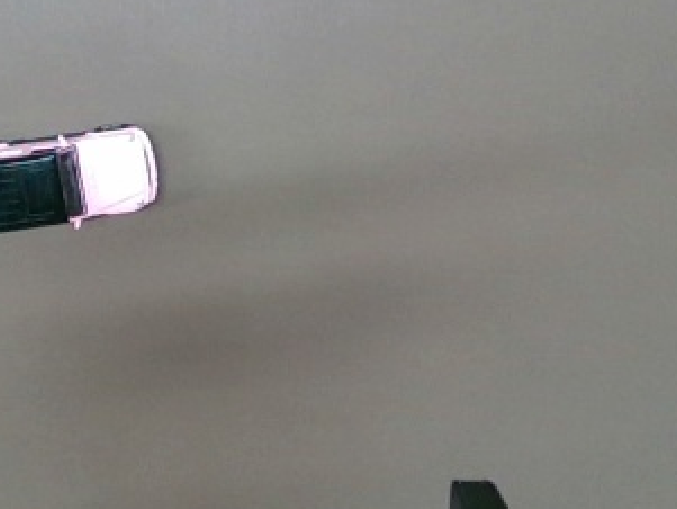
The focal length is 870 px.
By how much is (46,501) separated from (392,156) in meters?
0.329

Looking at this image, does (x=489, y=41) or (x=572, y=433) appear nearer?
(x=489, y=41)

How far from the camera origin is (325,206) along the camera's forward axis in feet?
1.846

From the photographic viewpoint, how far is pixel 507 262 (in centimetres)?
58.9

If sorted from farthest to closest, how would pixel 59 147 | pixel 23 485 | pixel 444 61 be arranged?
1. pixel 23 485
2. pixel 444 61
3. pixel 59 147

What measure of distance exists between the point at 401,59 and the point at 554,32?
98 mm

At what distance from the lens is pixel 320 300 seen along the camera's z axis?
1.900 ft

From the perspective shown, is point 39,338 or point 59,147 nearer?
point 59,147

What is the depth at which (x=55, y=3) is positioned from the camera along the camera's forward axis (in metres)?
0.506

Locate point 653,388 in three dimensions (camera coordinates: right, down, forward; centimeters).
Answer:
(21.2, 8.9, 62.7)

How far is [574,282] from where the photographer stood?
59.9 centimetres

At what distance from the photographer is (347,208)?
0.565 meters

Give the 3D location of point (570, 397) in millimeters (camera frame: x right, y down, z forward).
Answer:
(155, 95, 621)

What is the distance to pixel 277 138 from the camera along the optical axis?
1.795 feet

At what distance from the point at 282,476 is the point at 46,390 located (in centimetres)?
17.0

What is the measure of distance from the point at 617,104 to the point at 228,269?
0.271 meters

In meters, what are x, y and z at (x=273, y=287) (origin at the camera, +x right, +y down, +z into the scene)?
(-0.044, 0.020, 0.573)

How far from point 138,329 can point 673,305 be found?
35.7 cm

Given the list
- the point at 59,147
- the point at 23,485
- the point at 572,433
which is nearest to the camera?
the point at 59,147

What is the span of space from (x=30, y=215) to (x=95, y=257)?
6.9 centimetres

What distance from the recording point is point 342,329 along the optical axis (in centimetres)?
58.7

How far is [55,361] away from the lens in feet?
1.860

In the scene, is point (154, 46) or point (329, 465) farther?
point (329, 465)
